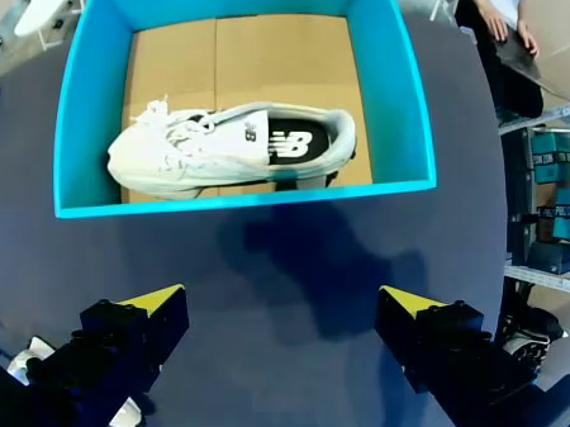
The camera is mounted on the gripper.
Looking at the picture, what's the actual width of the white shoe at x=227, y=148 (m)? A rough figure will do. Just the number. 0.08
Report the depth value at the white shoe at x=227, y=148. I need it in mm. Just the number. 243
